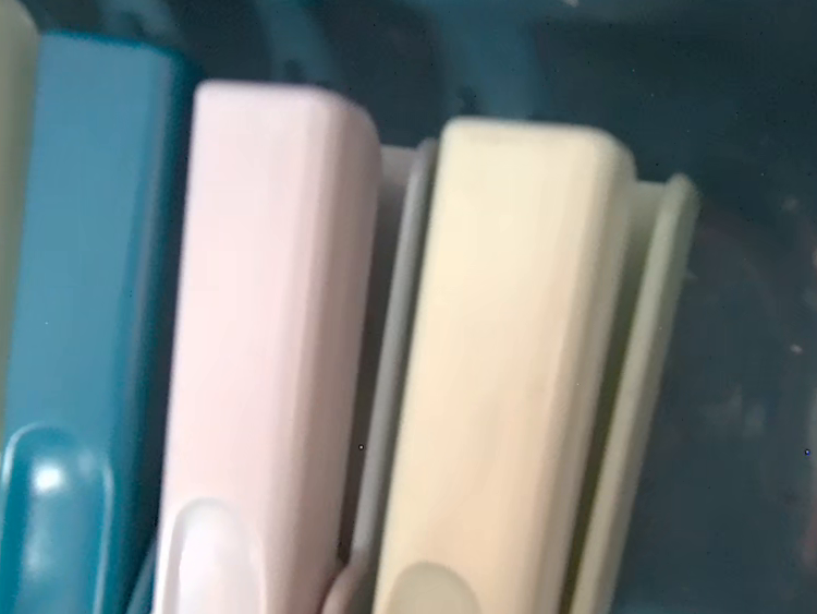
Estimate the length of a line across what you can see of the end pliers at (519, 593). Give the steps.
True span ~ 3.3 cm
Opposite edges: (374, 570), (607, 608)
Span in pixels = sqrt((607 - 374)**2 + (608 - 570)**2) = 236 px
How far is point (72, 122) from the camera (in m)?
0.10
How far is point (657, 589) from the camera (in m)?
0.12
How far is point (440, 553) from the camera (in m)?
0.09
